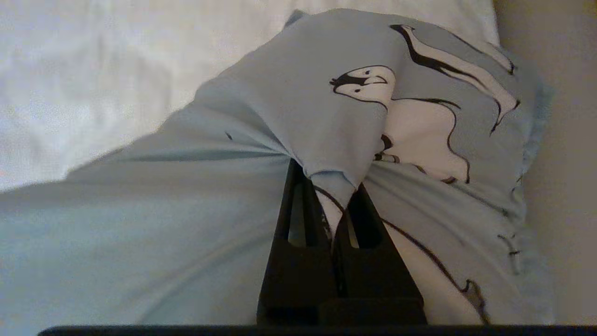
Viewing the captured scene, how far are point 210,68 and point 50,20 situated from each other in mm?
323

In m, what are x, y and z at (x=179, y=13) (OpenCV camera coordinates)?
(-0.220, -0.285, 0.547)

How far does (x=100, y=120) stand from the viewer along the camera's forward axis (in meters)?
0.483

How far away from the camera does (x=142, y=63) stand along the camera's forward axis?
516 millimetres

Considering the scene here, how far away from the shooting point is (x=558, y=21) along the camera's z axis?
0.494 metres

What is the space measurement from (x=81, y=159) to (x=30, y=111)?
5.34 inches

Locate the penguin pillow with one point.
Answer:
(261,154)

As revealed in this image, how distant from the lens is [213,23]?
540mm

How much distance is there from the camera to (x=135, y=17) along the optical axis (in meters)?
0.546

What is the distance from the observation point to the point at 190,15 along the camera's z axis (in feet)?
1.791

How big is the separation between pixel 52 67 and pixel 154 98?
0.198 m

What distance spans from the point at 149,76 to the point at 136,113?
0.070m

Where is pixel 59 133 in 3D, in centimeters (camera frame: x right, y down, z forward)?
(-38.4, -5.7, 47.6)

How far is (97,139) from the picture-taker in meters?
0.472

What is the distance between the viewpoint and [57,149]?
46.7cm
